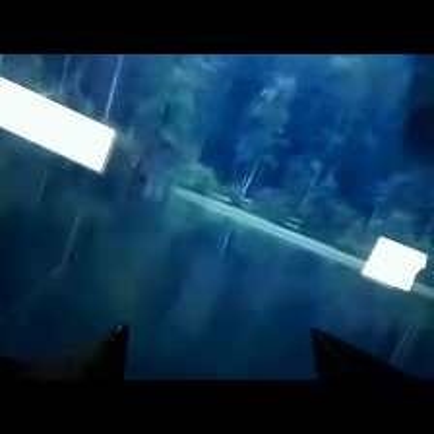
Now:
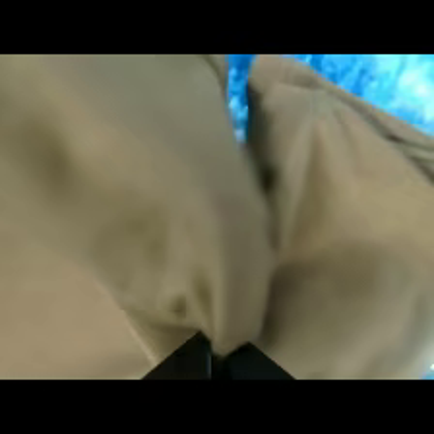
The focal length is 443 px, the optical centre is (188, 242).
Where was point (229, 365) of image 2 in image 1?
on the gripper
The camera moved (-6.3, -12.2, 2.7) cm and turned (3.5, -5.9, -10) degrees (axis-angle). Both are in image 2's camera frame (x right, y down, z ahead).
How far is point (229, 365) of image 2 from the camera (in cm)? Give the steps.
Same point in image 1: it moves with the camera, so can't triangulate
Depth ≈ 15.3 cm
